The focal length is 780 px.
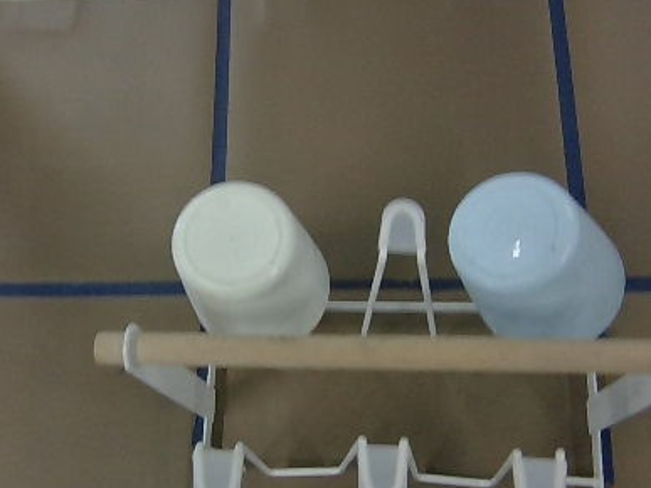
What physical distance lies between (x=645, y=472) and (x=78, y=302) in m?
0.363

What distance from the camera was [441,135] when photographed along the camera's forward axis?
0.531m

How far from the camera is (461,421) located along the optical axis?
46.5 centimetres

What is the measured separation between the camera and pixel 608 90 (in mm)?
531

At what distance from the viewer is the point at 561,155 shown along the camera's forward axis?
51.9 cm

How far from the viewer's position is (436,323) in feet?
1.598

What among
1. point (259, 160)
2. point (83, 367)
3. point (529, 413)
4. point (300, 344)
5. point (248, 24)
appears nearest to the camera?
point (300, 344)

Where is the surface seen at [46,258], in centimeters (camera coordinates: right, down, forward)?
(-18.9, 1.0, 52.5)

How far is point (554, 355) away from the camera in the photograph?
0.995ft

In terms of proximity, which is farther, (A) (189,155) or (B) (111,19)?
(B) (111,19)

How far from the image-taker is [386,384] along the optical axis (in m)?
0.477

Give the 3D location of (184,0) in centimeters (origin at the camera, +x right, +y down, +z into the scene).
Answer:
(-10.5, -18.1, 58.3)

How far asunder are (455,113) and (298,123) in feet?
0.349

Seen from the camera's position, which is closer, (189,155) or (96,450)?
(96,450)

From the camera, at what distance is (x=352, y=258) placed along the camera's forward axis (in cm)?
50.7

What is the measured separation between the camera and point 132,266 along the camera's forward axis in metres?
0.517

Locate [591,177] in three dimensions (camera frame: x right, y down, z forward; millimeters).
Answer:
(171, -43, 512)

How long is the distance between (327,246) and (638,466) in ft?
0.741

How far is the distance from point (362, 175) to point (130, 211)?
0.160 m

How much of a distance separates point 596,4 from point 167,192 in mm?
324

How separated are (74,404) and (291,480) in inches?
5.78

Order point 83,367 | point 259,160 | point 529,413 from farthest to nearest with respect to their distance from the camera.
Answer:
point 259,160
point 83,367
point 529,413

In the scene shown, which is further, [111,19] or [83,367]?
[111,19]
